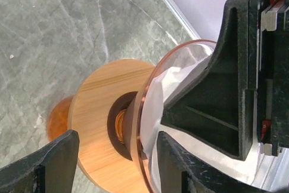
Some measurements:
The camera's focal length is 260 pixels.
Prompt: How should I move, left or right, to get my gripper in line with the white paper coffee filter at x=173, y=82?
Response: right

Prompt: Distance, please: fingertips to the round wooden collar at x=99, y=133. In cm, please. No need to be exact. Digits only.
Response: 6

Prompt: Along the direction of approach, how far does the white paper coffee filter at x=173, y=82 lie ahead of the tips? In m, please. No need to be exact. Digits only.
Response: 0.02

